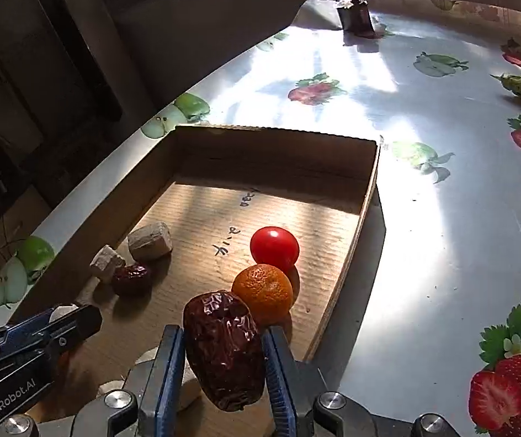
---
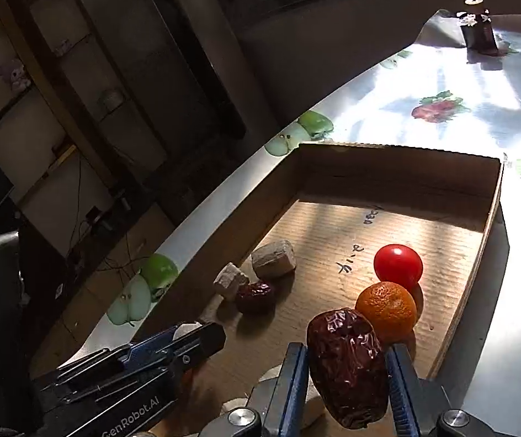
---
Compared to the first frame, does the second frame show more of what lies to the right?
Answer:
no
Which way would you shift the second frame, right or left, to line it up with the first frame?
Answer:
left
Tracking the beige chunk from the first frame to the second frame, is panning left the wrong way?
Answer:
yes
